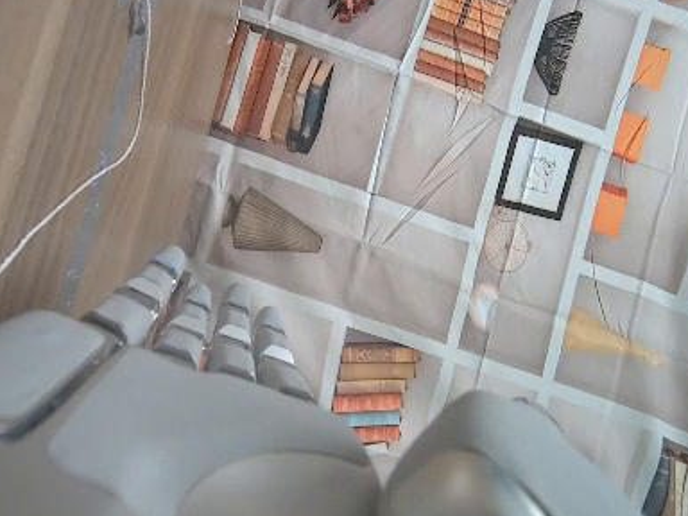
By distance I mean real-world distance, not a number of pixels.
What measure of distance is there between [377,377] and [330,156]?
11.00 inches

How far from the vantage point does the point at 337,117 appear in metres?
0.554

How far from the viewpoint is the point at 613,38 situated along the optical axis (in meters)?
0.654

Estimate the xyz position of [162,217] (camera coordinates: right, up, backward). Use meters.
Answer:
(-0.182, 0.038, -0.371)

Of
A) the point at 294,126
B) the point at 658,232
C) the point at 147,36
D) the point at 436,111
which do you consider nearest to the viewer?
the point at 147,36

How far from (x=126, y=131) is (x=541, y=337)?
0.568 meters

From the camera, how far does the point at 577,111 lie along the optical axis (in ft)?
2.082

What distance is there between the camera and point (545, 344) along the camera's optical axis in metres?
0.603

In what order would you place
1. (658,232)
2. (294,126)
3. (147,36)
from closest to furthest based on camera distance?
(147,36), (294,126), (658,232)

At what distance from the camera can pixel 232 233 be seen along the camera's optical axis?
504 mm

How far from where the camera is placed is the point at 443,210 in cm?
58.1

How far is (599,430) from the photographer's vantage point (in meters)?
0.614

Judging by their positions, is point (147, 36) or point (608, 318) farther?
point (608, 318)

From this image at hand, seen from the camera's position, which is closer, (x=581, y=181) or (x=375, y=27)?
(x=375, y=27)

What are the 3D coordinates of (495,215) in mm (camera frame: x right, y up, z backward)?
(195, 50, -597)

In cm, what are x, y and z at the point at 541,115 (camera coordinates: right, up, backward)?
(25.8, 17.6, -62.2)

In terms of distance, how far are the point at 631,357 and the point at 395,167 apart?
40.4cm

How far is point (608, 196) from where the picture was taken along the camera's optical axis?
25.08 inches

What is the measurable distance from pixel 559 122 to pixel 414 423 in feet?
1.403

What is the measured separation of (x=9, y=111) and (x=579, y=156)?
666 millimetres

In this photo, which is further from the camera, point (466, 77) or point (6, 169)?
point (466, 77)

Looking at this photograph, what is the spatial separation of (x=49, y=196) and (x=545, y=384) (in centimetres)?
62.1

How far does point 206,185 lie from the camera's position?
50.0cm
